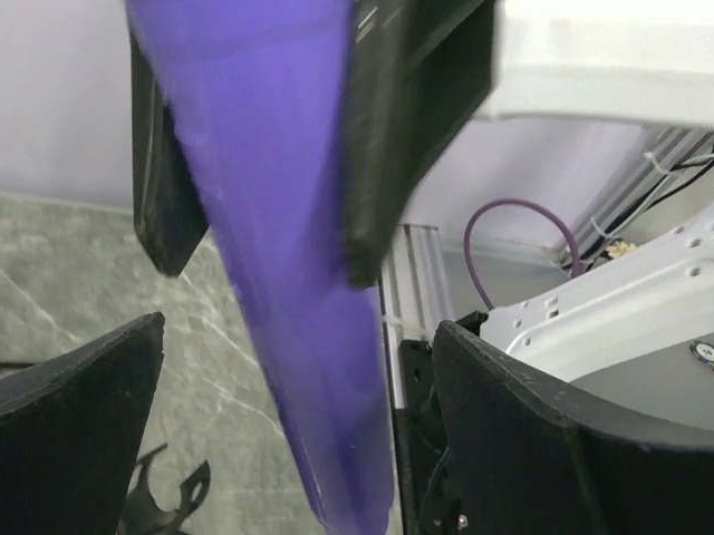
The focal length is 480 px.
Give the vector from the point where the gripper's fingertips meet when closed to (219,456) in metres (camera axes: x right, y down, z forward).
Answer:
(-0.106, 0.153, 0.276)

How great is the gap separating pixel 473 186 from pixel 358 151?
0.59 meters

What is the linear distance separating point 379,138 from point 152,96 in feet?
0.14

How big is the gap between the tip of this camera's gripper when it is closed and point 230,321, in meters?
0.39

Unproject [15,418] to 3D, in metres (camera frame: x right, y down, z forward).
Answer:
(-0.054, 0.024, 0.071)

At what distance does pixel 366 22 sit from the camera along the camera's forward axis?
0.252 feet

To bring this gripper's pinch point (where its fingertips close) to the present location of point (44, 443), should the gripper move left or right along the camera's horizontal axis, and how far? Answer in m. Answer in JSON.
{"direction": "left", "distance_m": 0.036}

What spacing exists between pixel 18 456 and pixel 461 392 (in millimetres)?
94

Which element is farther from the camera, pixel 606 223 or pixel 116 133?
pixel 606 223

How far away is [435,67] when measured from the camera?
0.12 metres

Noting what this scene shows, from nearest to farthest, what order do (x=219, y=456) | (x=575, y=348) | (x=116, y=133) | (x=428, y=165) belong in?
(x=428, y=165), (x=575, y=348), (x=219, y=456), (x=116, y=133)

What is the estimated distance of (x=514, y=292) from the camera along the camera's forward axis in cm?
66.4

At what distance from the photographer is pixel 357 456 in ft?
0.42

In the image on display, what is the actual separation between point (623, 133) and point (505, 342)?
0.38 metres

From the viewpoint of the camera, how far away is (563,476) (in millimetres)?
73

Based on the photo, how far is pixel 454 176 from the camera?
0.63 meters

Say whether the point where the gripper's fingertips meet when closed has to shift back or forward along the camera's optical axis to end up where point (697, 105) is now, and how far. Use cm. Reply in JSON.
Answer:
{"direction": "forward", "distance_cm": 6.0}

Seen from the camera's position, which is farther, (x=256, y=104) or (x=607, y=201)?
(x=607, y=201)

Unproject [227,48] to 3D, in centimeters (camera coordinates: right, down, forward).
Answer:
(-1.8, -3.1, 6.6)

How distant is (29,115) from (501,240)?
0.62m

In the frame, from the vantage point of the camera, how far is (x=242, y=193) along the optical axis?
0.08 metres

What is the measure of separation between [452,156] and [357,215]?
0.55 meters

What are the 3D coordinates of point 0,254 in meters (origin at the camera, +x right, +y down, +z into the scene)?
(-0.386, -0.014, 0.487)

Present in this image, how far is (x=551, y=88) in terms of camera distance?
0.684ft

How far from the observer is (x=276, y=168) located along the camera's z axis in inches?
3.03

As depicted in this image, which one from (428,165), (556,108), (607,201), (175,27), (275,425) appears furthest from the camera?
(607,201)

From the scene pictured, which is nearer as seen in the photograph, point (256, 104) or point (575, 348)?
point (256, 104)
